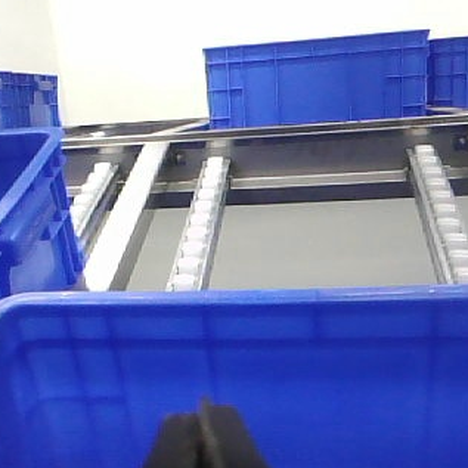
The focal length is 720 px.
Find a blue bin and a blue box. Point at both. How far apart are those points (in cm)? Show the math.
Blue bin: pixel (464, 434), depth ≈ 47.4 cm
Blue box: pixel (356, 77), depth ≈ 134.2 cm
Gap in the image plane ≈ 47.7 cm
Depth gap = 134.2 - 47.4 = 86.8 cm
Straight-line distance = √(gap in the image plane² + depth gap²) = √(47.7² + 86.8²) = 99.0 cm
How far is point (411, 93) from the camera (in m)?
1.34
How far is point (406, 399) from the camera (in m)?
0.47
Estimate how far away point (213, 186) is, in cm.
99.6
